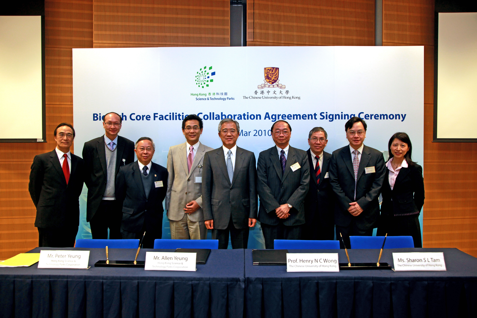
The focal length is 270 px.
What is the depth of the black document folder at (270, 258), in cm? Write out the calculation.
Opposite edges: (252, 257), (286, 257)
Physical size ≈ 22.1 cm
Size in pixels = 286 - 252 = 34 px
Depth = focal length * physical size / size in pixels = 270 * 22.1 / 34 = 175.5 cm
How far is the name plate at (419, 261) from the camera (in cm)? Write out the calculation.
Opposite edges: (393, 262), (444, 261)
Physical size ≈ 29.5 cm
Size in pixels = sqrt((444 - 393)^2 + (262 - 261)^2) = 51 px
Depth = focal length * physical size / size in pixels = 270 * 29.5 / 51 = 156.2 cm
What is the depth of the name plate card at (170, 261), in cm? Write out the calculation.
Opposite edges: (145, 260), (195, 262)
Physical size ≈ 29.6 cm
Size in pixels = sqrt((195 - 145)^2 + (262 - 260)^2) = 50 px
Depth = focal length * physical size / size in pixels = 270 * 29.6 / 50 = 159.8 cm
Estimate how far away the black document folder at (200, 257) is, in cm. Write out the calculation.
Opposite edges: (174, 251), (210, 252)
Physical size ≈ 23.7 cm
Size in pixels = sqrt((210 - 174)^2 + (252 - 251)^2) = 36 px
Depth = focal length * physical size / size in pixels = 270 * 23.7 / 36 = 177.8 cm
